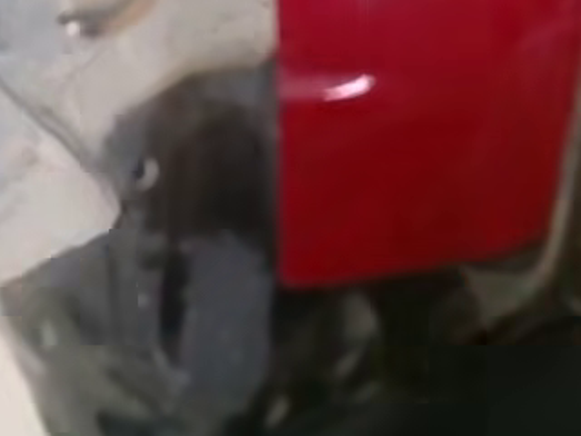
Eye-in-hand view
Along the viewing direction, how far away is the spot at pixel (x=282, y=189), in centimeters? roughly 9.6cm
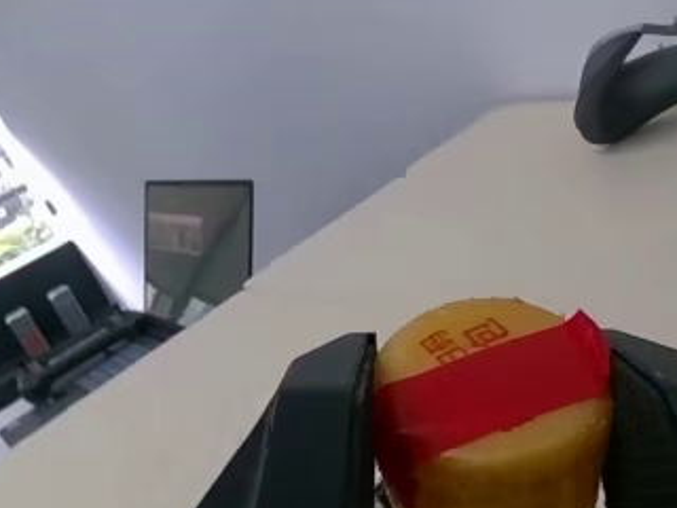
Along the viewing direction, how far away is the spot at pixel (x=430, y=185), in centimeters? roughly 82.0cm
